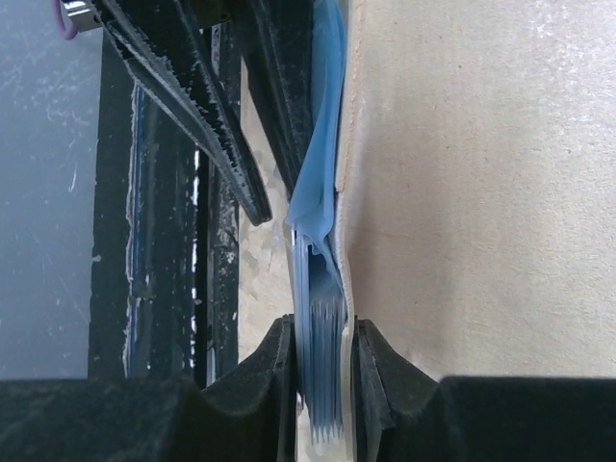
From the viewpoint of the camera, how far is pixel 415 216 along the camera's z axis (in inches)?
8.27

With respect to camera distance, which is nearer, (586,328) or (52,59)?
(586,328)

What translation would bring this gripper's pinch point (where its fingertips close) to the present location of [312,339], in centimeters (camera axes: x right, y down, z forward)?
(-0.5, -0.7, -2.8)

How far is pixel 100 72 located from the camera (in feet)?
1.173

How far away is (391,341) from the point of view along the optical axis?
213 millimetres

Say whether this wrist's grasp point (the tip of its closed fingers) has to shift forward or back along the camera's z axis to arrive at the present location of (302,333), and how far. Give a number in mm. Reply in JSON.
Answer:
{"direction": "back", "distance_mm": 28}

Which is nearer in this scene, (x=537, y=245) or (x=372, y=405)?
(x=372, y=405)

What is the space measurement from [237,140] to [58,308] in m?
0.316

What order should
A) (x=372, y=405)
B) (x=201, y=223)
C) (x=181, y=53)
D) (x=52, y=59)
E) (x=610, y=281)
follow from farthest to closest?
(x=52, y=59) → (x=201, y=223) → (x=610, y=281) → (x=181, y=53) → (x=372, y=405)

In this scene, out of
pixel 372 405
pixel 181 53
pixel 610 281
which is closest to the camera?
pixel 372 405

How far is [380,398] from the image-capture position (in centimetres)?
7.2

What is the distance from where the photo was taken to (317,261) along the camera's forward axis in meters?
0.114

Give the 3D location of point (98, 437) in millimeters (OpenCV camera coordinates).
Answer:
(-16, 15, 32)

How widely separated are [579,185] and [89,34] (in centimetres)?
39.2

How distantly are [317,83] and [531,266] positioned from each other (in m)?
0.126

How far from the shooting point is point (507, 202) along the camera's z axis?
0.187 m

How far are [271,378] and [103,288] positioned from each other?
0.291 meters

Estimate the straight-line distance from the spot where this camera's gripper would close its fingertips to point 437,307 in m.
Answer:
0.080

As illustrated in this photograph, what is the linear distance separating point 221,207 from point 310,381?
0.183 m

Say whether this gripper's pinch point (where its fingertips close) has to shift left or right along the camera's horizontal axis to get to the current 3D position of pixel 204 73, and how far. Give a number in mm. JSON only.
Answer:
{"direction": "left", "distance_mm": 35}

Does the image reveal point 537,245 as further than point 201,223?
No

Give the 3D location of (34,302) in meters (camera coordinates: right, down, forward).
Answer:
(-0.247, 0.065, 0.388)

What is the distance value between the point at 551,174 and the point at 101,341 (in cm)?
32.9

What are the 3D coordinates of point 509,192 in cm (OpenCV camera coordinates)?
(9.3, -1.7, 18.6)

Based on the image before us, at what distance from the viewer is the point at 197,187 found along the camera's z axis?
0.965 ft

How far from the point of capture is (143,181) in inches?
12.61

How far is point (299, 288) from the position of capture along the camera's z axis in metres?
0.115
